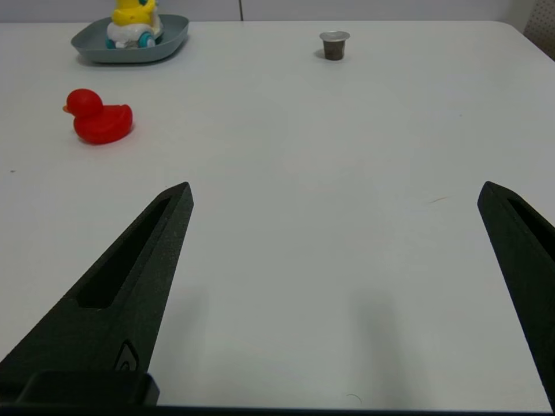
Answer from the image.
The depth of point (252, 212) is 26.7cm.
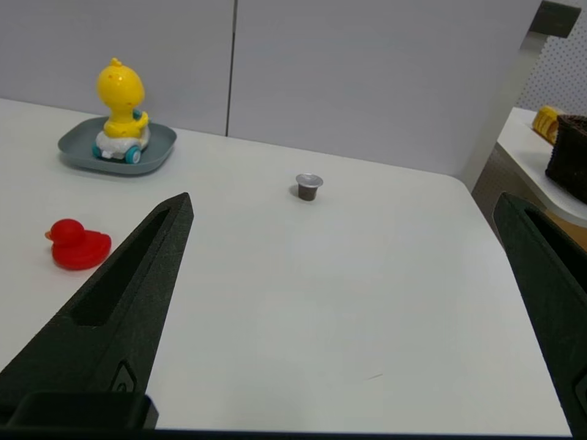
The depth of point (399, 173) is 64.5cm.
